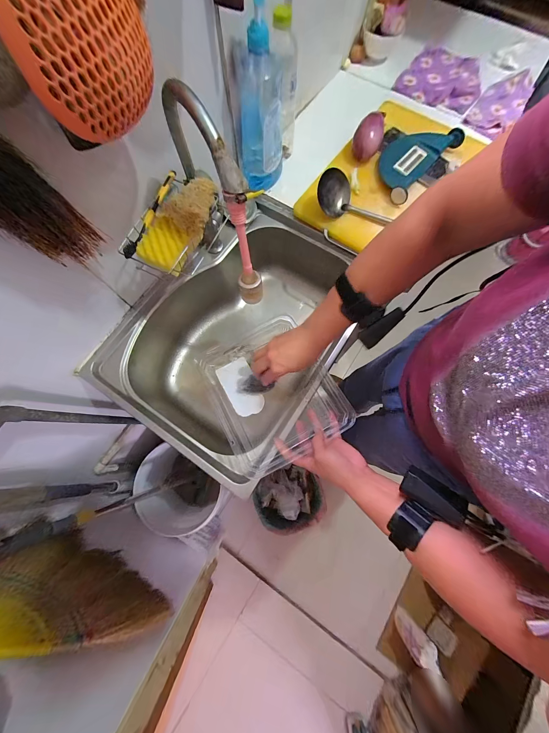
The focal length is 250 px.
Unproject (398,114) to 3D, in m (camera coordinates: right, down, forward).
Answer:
(0.335, -0.678, 0.657)

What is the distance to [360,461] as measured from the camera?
0.393 m

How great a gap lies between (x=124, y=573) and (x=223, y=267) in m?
0.826

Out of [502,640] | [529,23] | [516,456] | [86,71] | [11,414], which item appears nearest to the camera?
[516,456]

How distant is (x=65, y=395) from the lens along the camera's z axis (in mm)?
522

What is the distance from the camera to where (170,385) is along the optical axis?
668 mm

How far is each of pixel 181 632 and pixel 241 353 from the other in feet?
2.740

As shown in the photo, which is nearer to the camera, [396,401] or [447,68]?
[396,401]

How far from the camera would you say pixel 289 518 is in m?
0.901

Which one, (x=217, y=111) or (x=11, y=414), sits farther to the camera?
(x=217, y=111)

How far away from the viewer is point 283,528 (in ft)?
2.966

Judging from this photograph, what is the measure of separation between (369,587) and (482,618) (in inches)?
63.80

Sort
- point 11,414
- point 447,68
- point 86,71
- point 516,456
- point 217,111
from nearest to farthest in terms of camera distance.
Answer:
point 516,456, point 86,71, point 11,414, point 217,111, point 447,68

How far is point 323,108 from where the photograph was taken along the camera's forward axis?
2.407 ft

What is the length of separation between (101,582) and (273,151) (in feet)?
3.447

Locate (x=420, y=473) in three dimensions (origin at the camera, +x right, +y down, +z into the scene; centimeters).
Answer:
(18.5, 13.4, 31.9)

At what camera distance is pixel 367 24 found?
65.8cm

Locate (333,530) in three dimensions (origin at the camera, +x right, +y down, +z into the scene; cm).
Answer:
(40.3, 111.8, 173.5)

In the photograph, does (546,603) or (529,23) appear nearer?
(546,603)

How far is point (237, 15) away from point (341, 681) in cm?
194.3

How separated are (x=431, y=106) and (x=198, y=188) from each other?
750mm

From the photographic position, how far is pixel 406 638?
946 millimetres

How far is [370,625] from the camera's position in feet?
4.300
